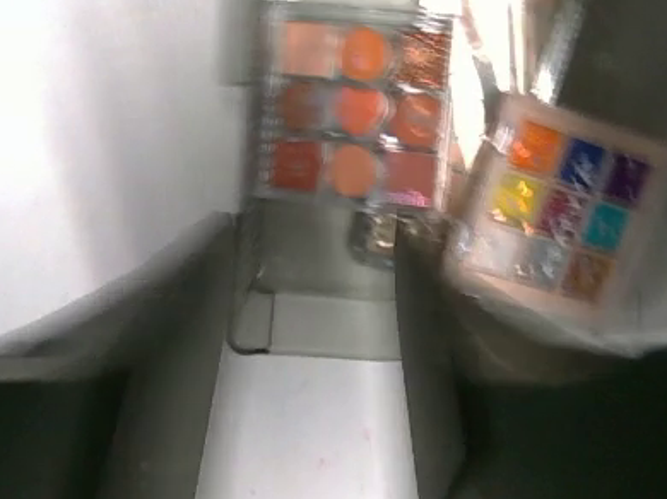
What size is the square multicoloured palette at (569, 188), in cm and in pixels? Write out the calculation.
Real size: about 7.1 cm
Opposite edges: (529, 307), (593, 121)
Apparent size = sqrt((593 - 529)^2 + (307 - 121)^2) = 197 px
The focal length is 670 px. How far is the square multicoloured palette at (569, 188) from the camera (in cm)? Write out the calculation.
Depth = focal length * real size / apparent size = 670 * 7.1 / 197 = 24.1 cm
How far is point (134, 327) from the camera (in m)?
0.08
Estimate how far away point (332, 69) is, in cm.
23.6
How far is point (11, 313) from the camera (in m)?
0.26
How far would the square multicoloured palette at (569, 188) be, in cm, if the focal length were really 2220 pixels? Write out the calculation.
Depth = focal length * real size / apparent size = 2220 * 7.1 / 197 = 80.0 cm
